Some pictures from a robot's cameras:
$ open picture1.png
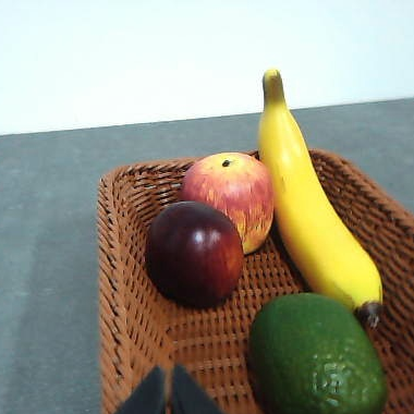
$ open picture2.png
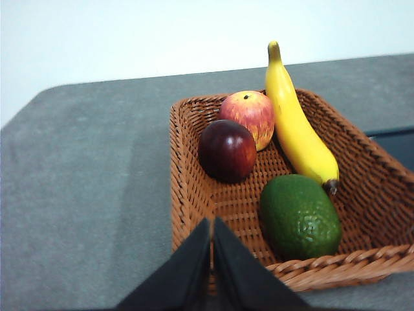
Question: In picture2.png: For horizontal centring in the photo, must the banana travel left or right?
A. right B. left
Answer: B.

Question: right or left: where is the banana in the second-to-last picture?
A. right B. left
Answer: A.

